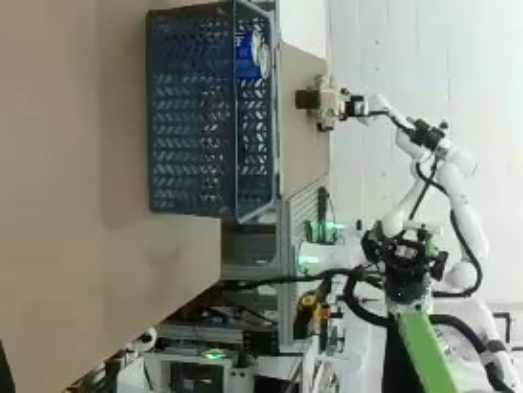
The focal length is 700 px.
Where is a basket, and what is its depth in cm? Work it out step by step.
Pixel: (209, 102)
Endpoints: (210, 5), (213, 217)
Size in pixels = sqrt((213 - 210)^2 + (217 - 5)^2) = 212 px
True size ≈ 27.7 cm
Distance = focal length * true size / size in pixels = 700 * 27.7 / 212 = 91.5 cm
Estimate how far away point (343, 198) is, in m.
4.080
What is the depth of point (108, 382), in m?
1.049
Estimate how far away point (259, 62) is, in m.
0.981
